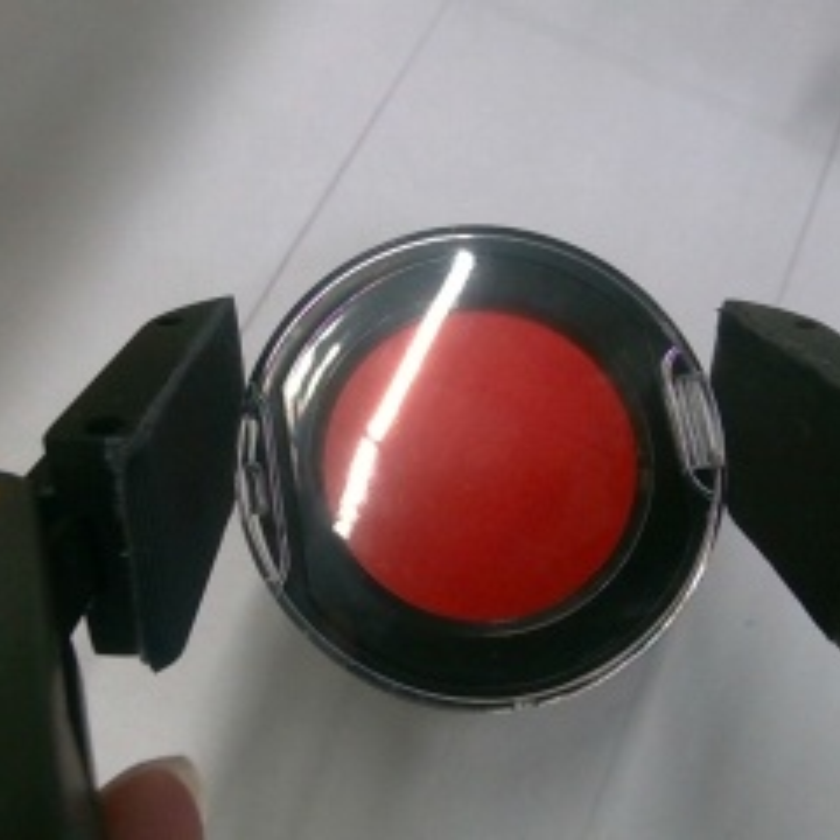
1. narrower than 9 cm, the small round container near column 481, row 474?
yes
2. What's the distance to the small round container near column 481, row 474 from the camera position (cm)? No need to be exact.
9 cm
